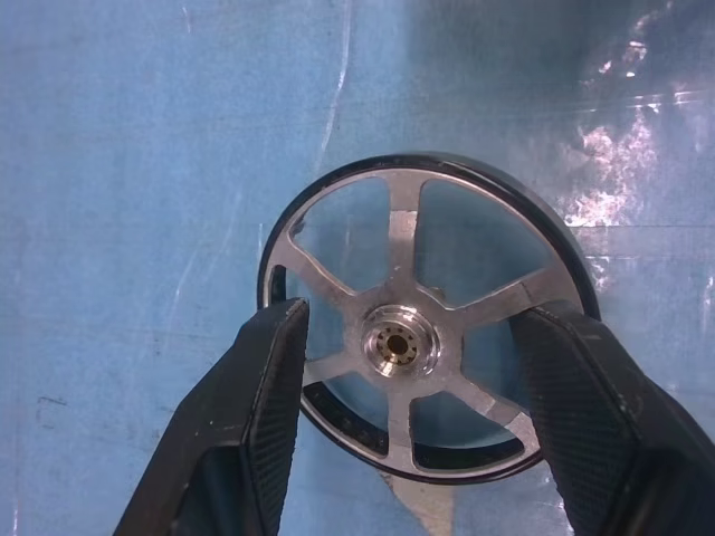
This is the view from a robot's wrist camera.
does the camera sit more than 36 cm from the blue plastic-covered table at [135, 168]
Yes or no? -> No.
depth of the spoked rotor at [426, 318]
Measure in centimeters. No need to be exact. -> 10 cm.
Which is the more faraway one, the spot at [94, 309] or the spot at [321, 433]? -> The spot at [94, 309].
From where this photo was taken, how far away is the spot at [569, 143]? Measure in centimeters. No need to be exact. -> 12 cm.
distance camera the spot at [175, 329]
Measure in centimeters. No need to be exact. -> 17 cm.
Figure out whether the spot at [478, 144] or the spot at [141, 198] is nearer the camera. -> The spot at [478, 144].
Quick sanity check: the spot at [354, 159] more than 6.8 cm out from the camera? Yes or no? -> Yes.
